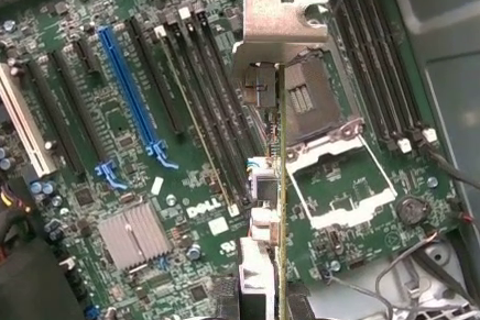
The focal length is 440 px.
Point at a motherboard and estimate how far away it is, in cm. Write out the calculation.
Position in the image: (111, 106)
Endpoints: (34, 197), (405, 36)
Span in the image = √((405 - 34)² + (197 - 36)²) = 404 px
True span ≈ 30.5 cm
Depth = focal length · true span / span in the image = 440 · 30.5 / 404 = 33.2 cm
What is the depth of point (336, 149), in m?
0.323
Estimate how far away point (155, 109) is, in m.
0.325
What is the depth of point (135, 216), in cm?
32.7
